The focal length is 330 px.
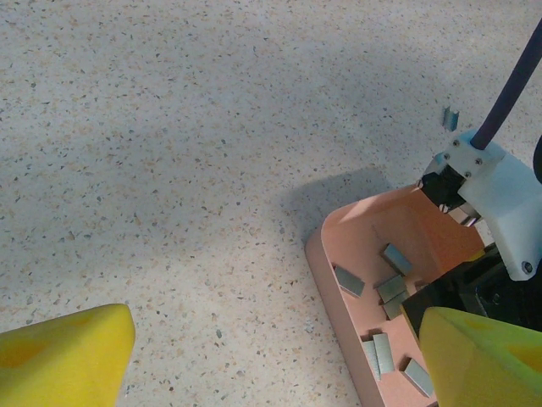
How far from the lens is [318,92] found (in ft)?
1.006

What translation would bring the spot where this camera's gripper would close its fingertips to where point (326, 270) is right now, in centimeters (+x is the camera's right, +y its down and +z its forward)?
(3.6, 1.1, 13.1)

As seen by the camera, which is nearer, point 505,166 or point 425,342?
point 425,342

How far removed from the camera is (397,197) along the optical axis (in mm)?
260

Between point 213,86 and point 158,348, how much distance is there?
202 millimetres

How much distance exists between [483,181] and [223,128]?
7.23 inches

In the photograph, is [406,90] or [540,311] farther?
[406,90]

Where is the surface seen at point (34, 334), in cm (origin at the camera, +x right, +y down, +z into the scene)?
(-5.2, 2.9, 7.2)

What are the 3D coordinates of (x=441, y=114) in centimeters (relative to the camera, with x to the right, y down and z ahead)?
(18.2, -9.5, 34.8)

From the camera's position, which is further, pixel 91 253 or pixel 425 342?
pixel 91 253

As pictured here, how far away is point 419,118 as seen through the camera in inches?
13.25

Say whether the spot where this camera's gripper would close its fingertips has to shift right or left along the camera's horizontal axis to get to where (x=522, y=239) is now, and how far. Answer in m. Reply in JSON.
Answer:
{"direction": "right", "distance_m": 0.120}

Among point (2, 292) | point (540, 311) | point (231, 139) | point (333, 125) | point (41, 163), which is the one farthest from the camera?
point (333, 125)

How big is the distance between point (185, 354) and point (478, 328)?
178 mm

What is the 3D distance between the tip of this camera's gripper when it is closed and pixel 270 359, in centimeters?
14.5

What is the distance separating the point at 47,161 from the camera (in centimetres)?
21.8

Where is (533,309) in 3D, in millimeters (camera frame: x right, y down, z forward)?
(125, 50, 155)

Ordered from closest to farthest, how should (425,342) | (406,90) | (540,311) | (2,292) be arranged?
(425,342) → (540,311) → (2,292) → (406,90)

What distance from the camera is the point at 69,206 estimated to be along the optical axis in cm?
21.3

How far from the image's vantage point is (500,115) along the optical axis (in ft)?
0.516

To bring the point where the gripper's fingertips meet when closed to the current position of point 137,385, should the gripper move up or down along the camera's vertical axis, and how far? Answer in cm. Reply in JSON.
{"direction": "down", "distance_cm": 7.3}

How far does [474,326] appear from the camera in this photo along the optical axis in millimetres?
76

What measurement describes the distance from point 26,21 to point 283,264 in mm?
263

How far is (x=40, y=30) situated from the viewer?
9.67 inches

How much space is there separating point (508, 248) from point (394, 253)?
0.112 m

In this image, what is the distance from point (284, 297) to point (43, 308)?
15.0 centimetres

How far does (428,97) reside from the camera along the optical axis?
0.351 meters
